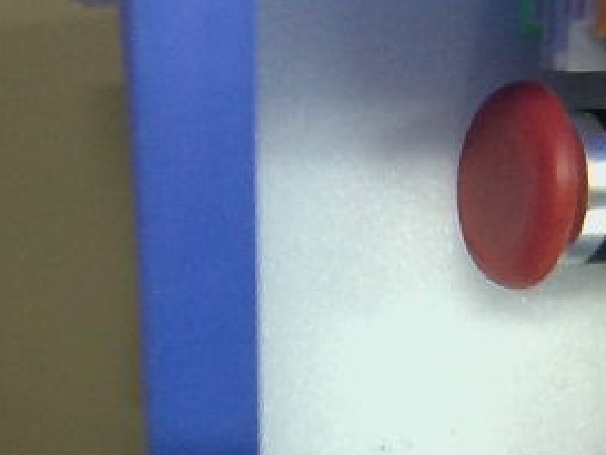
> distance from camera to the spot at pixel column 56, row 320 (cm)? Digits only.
30.1
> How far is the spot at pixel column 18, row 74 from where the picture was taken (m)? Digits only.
0.282
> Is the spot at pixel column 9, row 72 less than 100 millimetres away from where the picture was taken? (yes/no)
no
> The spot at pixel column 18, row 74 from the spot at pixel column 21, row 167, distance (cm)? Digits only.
2.7
